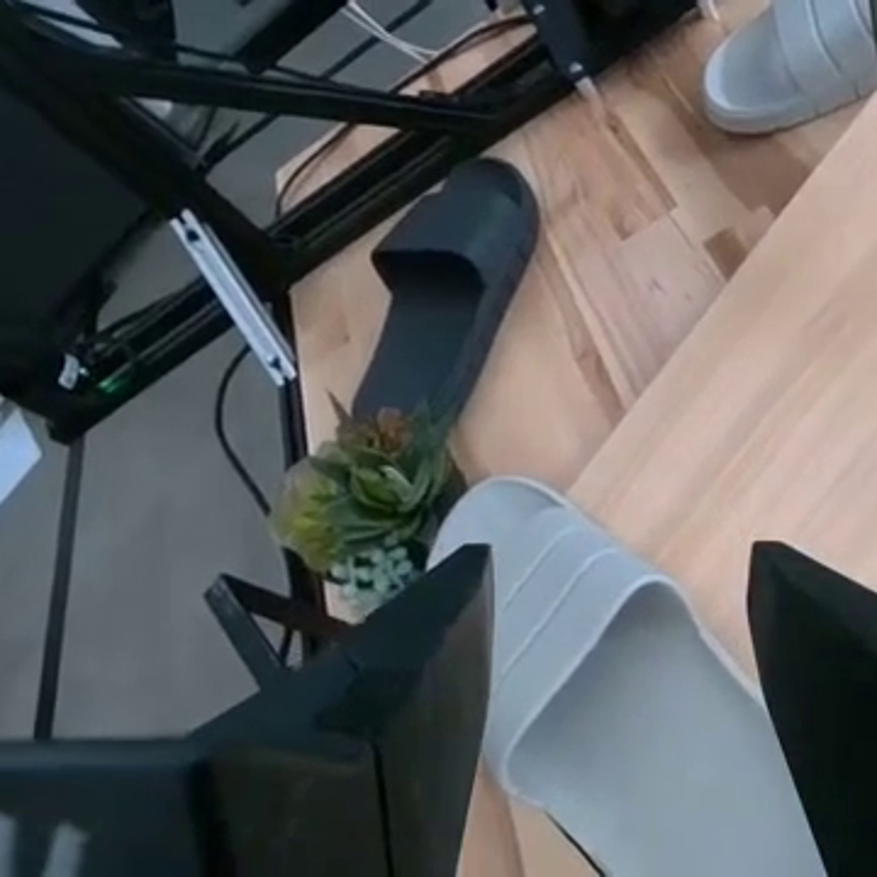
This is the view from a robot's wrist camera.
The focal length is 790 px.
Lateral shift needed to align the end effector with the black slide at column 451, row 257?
8.0 centimetres left, roughly.
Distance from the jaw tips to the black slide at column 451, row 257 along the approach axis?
Approx. 43.4 centimetres.
